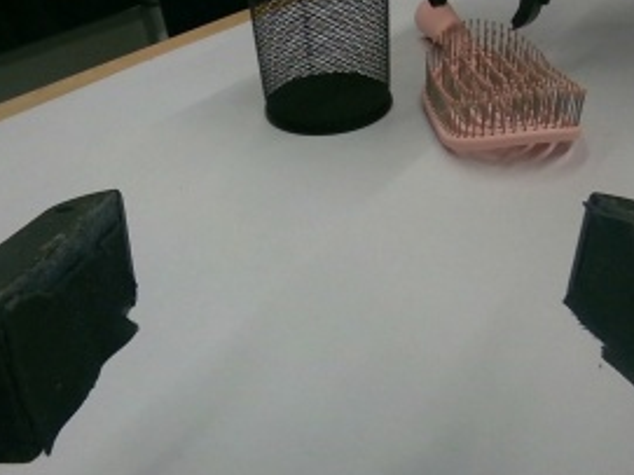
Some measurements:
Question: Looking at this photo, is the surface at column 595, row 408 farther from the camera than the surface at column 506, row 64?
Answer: No

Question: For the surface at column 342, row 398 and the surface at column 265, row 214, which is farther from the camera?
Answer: surface at column 265, row 214

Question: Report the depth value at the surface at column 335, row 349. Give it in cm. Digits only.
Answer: 17.7

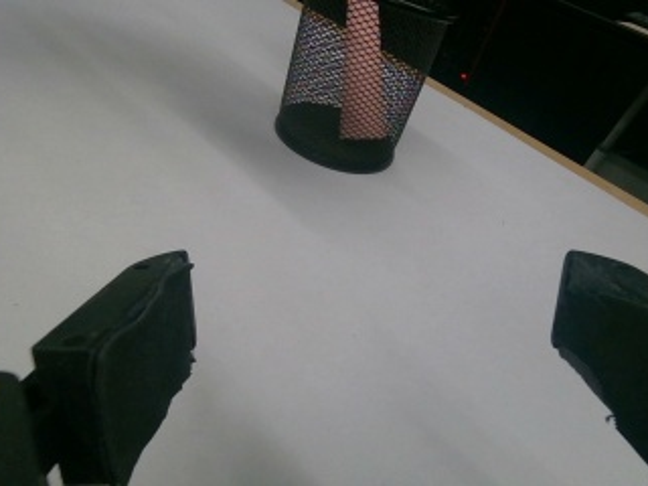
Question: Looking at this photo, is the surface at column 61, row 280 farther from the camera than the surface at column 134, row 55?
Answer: No

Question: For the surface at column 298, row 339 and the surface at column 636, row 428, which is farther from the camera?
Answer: surface at column 298, row 339

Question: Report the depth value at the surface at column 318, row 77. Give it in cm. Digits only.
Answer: 24.5

